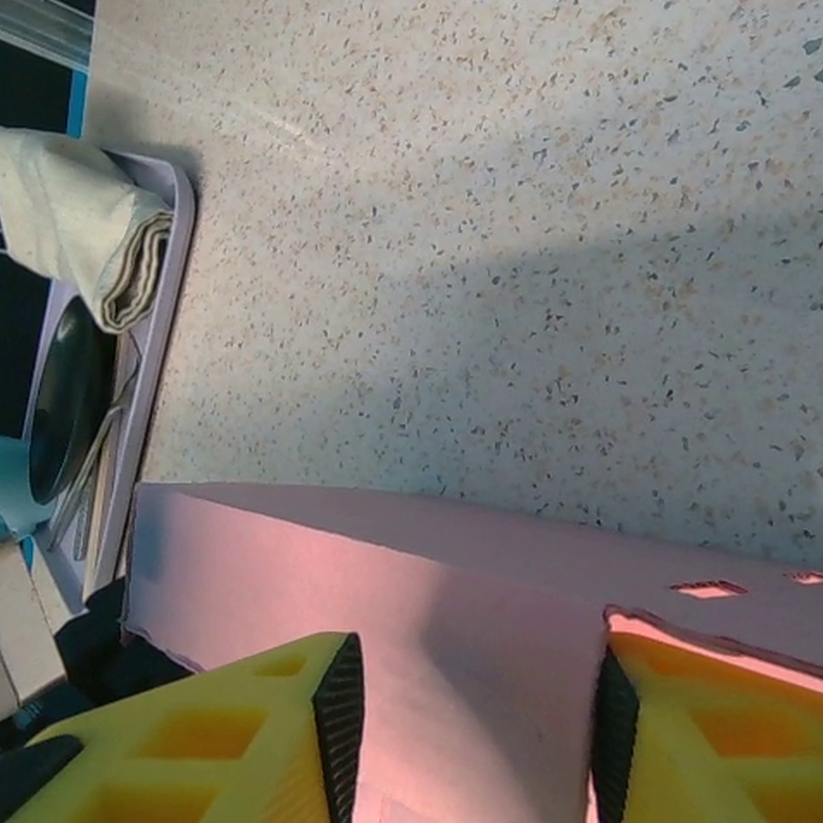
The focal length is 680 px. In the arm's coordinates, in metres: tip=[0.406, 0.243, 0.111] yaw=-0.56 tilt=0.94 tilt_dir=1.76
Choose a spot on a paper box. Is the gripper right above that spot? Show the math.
Paper box: pixel (478, 584)
Where the gripper would land: (473, 666)
Offset right in the picture: about 0.002 m
Offset up in the picture: about 0.012 m
Picture right, in the arm's axes = (cos(yaw), sin(yaw)) = (cos(-0.56), sin(-0.56)) = (0.847, -0.531)
Picture up, in the arm's axes = (-sin(yaw), cos(yaw)) = (0.531, 0.847)
Move = offset right * picture right + offset up * picture up = 0.002 * (0.847, -0.531) + 0.012 * (0.531, 0.847) = (0.008, 0.009) m
New position = tip + move = (0.406, 0.243) + (0.008, 0.009) = (0.414, 0.252) m
Length of the move = sqrt(0.008^2 + 0.009^2) = 0.012 m
Lined up (within 0.02 m)? 0.012 < 0.02, so yes
